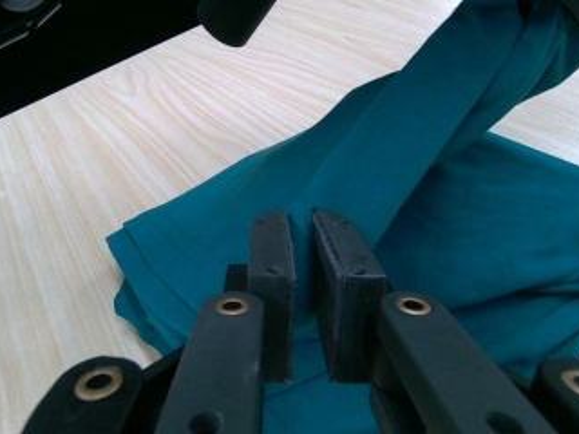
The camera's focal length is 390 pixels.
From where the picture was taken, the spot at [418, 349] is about 6.0 centimeters away.
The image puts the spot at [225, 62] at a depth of 37.9 centimeters.
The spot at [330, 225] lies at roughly 10.0 centimeters from the camera.
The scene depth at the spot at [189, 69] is 37.9 centimeters.
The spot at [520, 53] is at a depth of 14.0 centimeters.
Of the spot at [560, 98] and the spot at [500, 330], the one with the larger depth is the spot at [560, 98].
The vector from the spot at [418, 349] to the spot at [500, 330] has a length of 13.8 centimeters.
